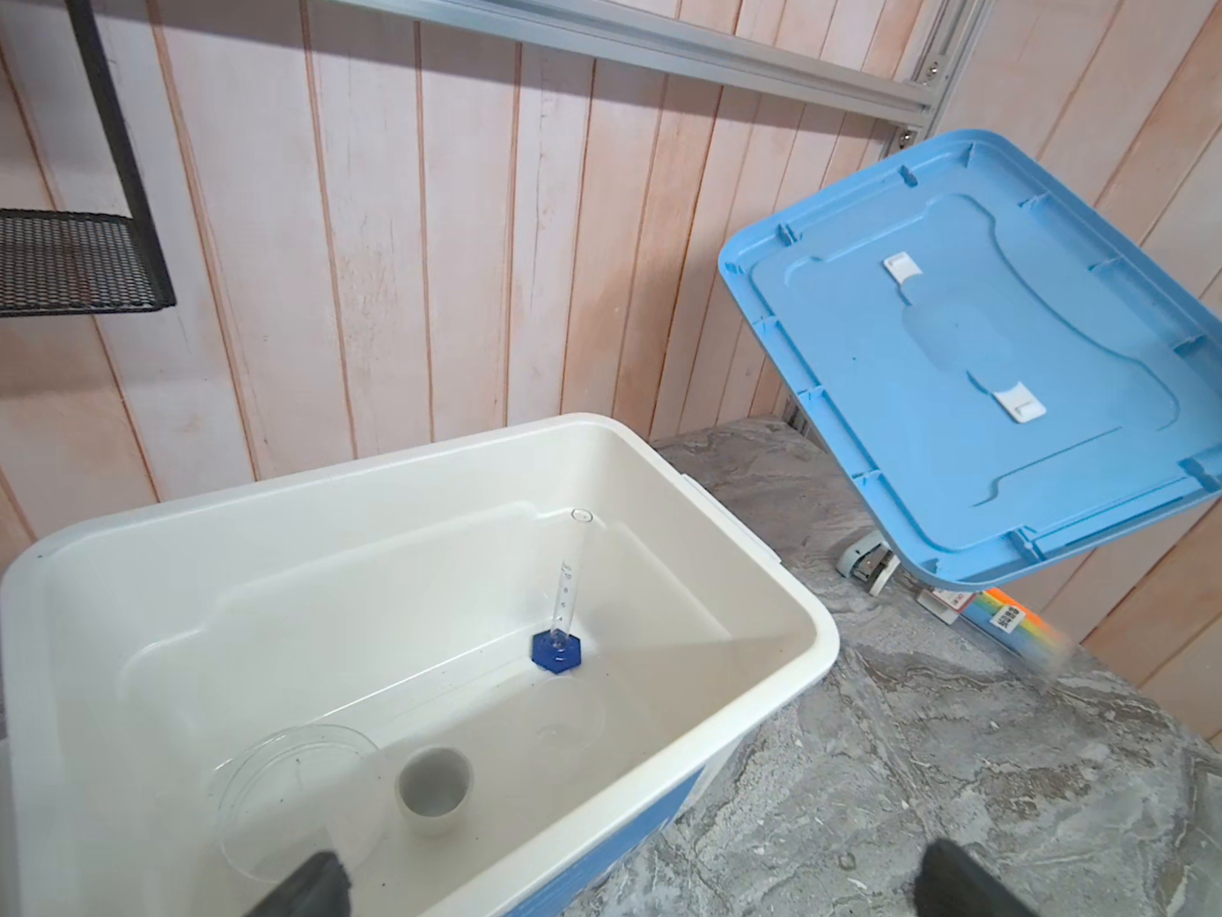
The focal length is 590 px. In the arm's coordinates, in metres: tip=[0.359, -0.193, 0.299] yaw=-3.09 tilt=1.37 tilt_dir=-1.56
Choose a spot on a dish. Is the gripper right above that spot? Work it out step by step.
Dish: at (296, 791)
Spot straight below the gripper: below the picture
Error right in the picture: about -0.159 m
Error up in the picture: about 0.156 m
Picture right, in the arm's axes = (cos(yaw), sin(yaw)) = (cos(-3.09), sin(-3.09)) = (-0.999, -0.052)
Picture up, in the arm's axes = (-sin(yaw), cos(yaw)) = (0.052, -0.999)
Move = error right * picture right + error up * picture up = -0.159 * (-0.999, -0.052) + 0.156 * (0.052, -0.999) = (0.167, -0.148) m
Target = tip + move = (0.359, -0.193) + (0.167, -0.148) = (0.526, -0.341) m
Length of the move = sqrt(0.167^2 + (-0.148)^2) = 0.223 m
Lined up (within 0.02 m)? 0.223 >= 0.02, so no
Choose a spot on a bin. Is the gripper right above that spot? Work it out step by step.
Bin: at (371, 536)
Spot straight below the gripper: below the picture
Error right in the picture: about -0.129 m
Error up in the picture: about 0.241 m
Picture right, in the arm's axes = (cos(yaw), sin(yaw)) = (cos(-3.09), sin(-3.09)) = (-0.999, -0.052)
Picture up, in the arm's axes = (-sin(yaw), cos(yaw)) = (0.052, -0.999)
Move = error right * picture right + error up * picture up = -0.129 * (-0.999, -0.052) + 0.241 * (0.052, -0.999) = (0.141, -0.234) m
Target = tip + move = (0.359, -0.193) + (0.141, -0.234) = (0.500, -0.427) m
Length of the move = sqrt(0.141^2 + (-0.234)^2) = 0.273 m
Lined up (within 0.02 m)? 0.273 >= 0.02, so no
